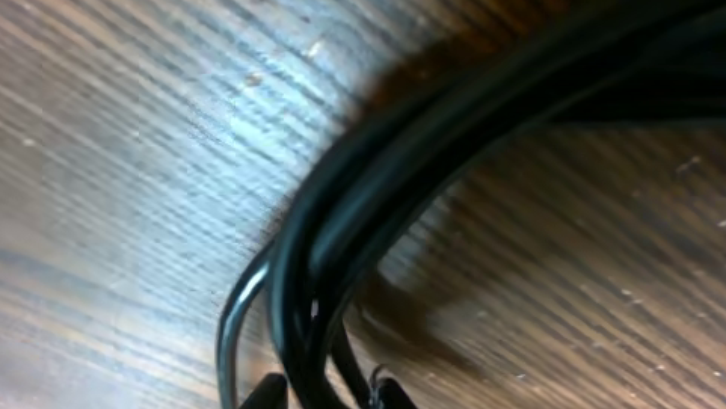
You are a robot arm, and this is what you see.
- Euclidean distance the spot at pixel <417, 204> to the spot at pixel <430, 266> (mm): 20
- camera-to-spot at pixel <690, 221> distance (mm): 76
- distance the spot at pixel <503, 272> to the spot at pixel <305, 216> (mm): 37
